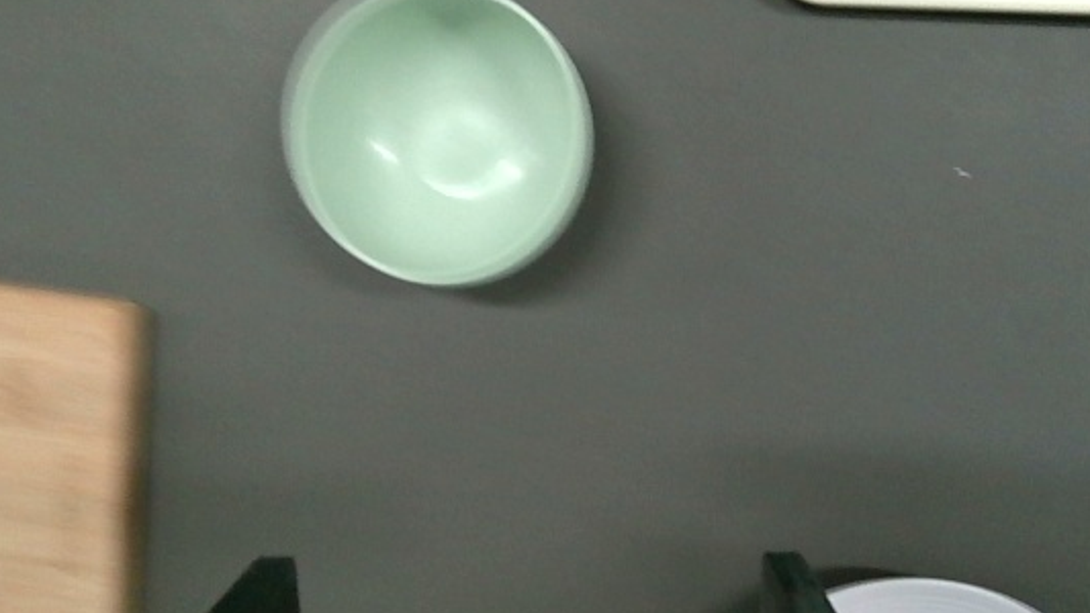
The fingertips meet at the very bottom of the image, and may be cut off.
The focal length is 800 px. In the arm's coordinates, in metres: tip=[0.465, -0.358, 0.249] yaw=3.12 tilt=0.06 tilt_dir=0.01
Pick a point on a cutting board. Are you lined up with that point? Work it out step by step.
Cutting board: at (33, 374)
Where the gripper would land: (592, 380)
Gap right in the picture ≈ -0.299 m
Gap up in the picture ≈ 0.008 m
Picture right, in the arm's axes = (cos(yaw), sin(yaw)) = (cos(3.12), sin(3.12)) = (-1.000, 0.022)
Picture up, in the arm's axes = (-sin(yaw), cos(yaw)) = (-0.022, -1.000)
Move = gap right * picture right + gap up * picture up = -0.299 * (-1.000, 0.022) + 0.008 * (-0.022, -1.000) = (0.299, -0.015) m
New position = tip + move = (0.465, -0.358) + (0.299, -0.015) = (0.764, -0.373) m
Length of the move = sqrt(0.299^2 + (-0.015)^2) = 0.299 m
Lined up (within 0.02 m)? 0.299 >= 0.02, so no
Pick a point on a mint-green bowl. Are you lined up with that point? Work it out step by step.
Mint-green bowl: at (434, 109)
Where the gripper would land: (592, 380)
Gap right in the picture ≈ -0.077 m
Gap up in the picture ≈ 0.142 m
Picture right, in the arm's axes = (cos(yaw), sin(yaw)) = (cos(3.12), sin(3.12)) = (-1.000, 0.022)
Picture up, in the arm's axes = (-sin(yaw), cos(yaw)) = (-0.022, -1.000)
Move = gap right * picture right + gap up * picture up = -0.077 * (-1.000, 0.022) + 0.142 * (-0.022, -1.000) = (0.074, -0.144) m
New position = tip + move = (0.465, -0.358) + (0.074, -0.144) = (0.539, -0.502) m
Length of the move = sqrt(0.074^2 + (-0.144)^2) = 0.162 m
Lined up (within 0.02 m)? 0.162 >= 0.02, so no
